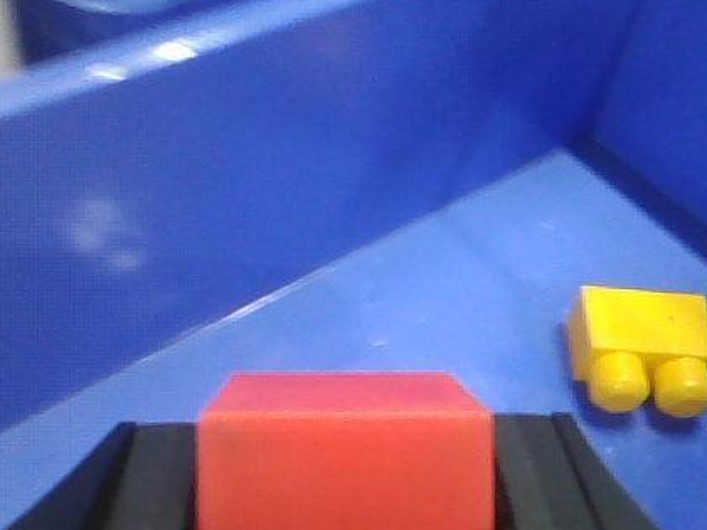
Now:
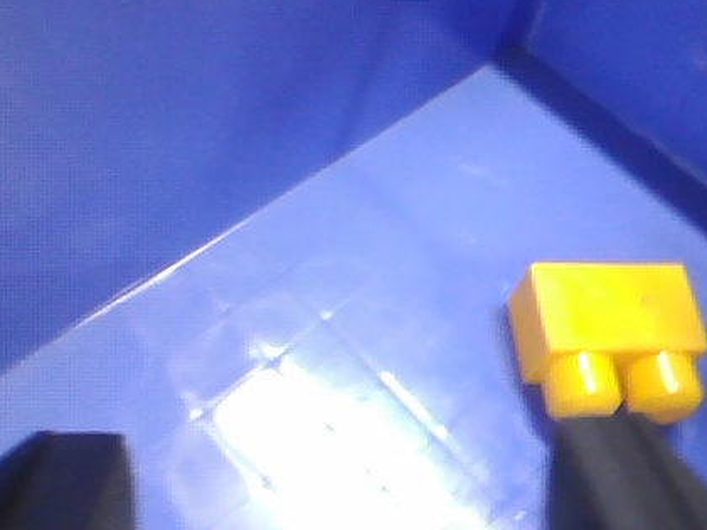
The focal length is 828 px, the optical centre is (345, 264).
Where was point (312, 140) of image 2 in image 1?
[419, 192]
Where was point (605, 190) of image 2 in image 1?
[653, 248]
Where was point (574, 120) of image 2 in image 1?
[631, 194]
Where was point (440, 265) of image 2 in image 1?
[514, 292]
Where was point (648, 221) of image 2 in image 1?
[688, 272]
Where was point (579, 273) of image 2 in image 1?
[621, 296]
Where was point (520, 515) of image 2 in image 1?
hidden
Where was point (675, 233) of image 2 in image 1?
out of view
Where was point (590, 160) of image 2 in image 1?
[642, 225]
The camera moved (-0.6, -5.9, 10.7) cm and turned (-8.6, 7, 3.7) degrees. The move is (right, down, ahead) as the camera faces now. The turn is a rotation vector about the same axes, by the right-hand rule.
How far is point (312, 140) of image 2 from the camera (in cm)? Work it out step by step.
Match in image 1: (419, 192)
Lens distortion: small
With the camera's turn undone = (419, 192) rotated by (8.6, -7, -3.7) degrees = (309, 63)
Parallax in y = 63 - 140 = -77 px
Pixels from centre = 63 - 264 = -201 px
Depth = (focal length * move down - pixels from centre * move ahead) / parallax = (828 * (-5.9) - (-201) * 10.7) / (-77) = (-4885.2 - (-2150.7)) / (-77) = -2734.5 / (-77) = 35.5 cm
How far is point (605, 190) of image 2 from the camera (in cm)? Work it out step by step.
Match in image 1: (653, 248)
Lens distortion: small
With the camera's turn undone = (653, 248) rotated by (8.6, -7, -3.7) degrees = (540, 109)
Parallax in y = 109 - 190 = -81 px
Pixels from centre = 109 - 264 = -155 px
Depth = (focal length * move down - pixels from centre * move ahead) / parallax = (828 * (-5.9) - (-155) * 10.7) / (-81) = (-4885.2 - (-1658.5)) / (-81) = -3226.7 / (-81) = 39.8 cm
